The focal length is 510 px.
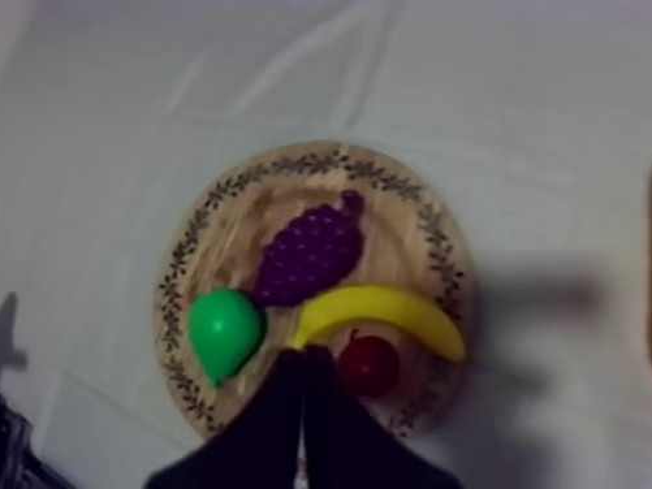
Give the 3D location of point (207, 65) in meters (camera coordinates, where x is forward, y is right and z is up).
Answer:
(0.564, -0.140, 0.213)

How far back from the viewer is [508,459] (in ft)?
1.19

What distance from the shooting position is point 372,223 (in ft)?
1.46

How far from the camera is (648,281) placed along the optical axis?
360mm

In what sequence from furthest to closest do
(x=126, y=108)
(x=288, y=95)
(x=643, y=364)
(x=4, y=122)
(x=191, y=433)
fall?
(x=4, y=122), (x=126, y=108), (x=288, y=95), (x=191, y=433), (x=643, y=364)

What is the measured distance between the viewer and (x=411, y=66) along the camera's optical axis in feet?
1.57

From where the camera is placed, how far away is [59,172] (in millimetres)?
619

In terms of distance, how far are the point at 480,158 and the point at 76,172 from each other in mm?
497

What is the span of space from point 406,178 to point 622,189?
19.6 centimetres

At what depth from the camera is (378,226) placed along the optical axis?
441mm

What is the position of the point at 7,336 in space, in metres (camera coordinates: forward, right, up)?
(0.585, -0.436, -0.125)

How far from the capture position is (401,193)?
436 mm

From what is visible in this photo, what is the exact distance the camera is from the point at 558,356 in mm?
370

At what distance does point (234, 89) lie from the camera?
1.773 feet

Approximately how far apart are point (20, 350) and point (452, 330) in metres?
0.54

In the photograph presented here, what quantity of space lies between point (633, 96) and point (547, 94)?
3.46 inches

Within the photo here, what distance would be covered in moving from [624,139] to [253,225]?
1.185 ft

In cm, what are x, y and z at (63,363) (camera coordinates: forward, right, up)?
(53.5, -31.4, -14.2)

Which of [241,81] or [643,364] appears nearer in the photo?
[643,364]

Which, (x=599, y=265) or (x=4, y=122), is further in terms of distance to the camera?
(x=4, y=122)

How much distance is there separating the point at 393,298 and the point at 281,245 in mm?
104

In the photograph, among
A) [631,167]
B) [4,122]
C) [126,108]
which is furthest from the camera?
[4,122]

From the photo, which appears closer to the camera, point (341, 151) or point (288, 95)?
point (341, 151)
